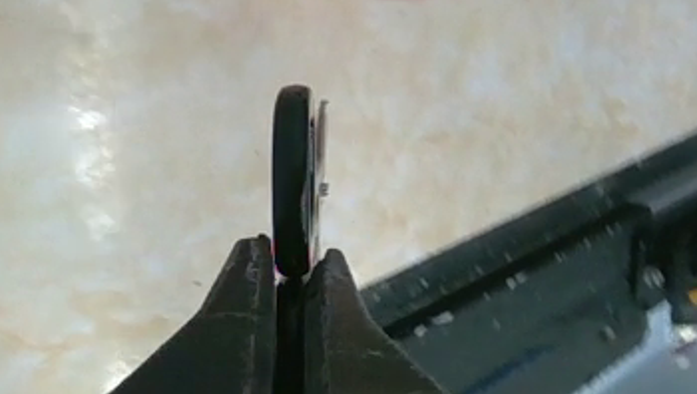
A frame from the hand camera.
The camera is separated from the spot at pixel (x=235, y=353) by 9.5 cm.
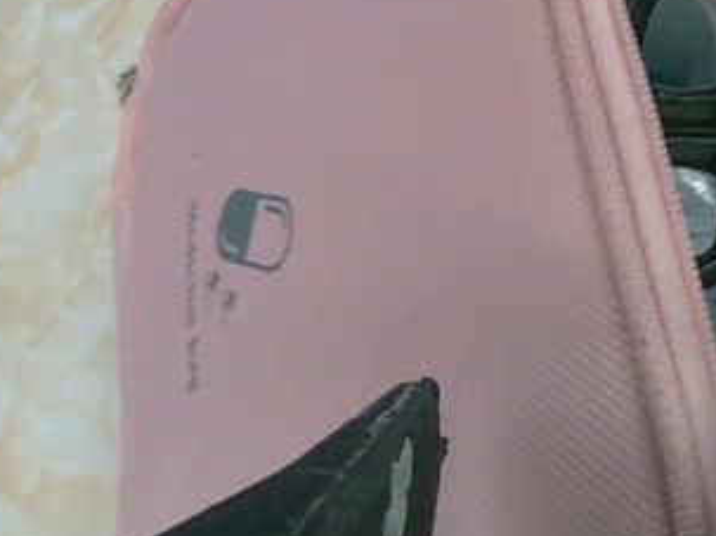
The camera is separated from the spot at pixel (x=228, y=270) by 26.4 cm.
